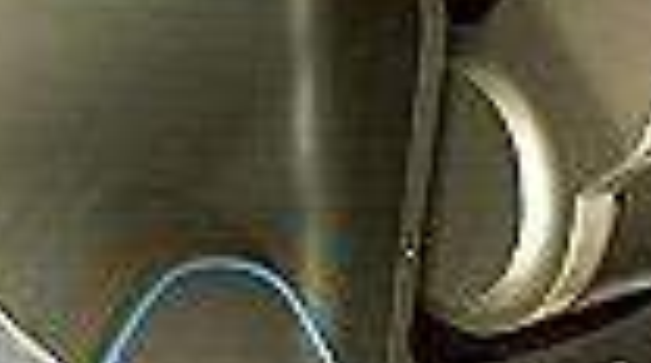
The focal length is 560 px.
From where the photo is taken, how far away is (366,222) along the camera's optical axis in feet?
0.793

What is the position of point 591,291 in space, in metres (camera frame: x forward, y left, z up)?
(0.214, -0.097, -0.041)

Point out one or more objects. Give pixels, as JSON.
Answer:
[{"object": "blue cable", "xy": [222, 265]}]

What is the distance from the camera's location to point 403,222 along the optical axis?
232 mm

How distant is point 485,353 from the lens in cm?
30.0

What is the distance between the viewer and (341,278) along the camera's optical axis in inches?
9.97

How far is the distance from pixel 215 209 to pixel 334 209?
52mm

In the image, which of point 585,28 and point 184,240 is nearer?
point 585,28

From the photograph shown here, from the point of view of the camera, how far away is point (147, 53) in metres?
0.206

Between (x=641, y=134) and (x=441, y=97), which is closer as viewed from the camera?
(x=641, y=134)

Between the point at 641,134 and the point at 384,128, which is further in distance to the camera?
the point at 384,128

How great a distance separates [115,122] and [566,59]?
157 mm

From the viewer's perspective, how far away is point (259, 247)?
0.244m

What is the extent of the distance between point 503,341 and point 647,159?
15.3 centimetres

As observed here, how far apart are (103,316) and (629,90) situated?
0.200 meters

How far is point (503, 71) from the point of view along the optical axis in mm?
209

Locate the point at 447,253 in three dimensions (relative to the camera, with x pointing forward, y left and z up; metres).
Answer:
(0.235, -0.049, -0.030)

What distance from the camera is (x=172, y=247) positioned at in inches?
8.84
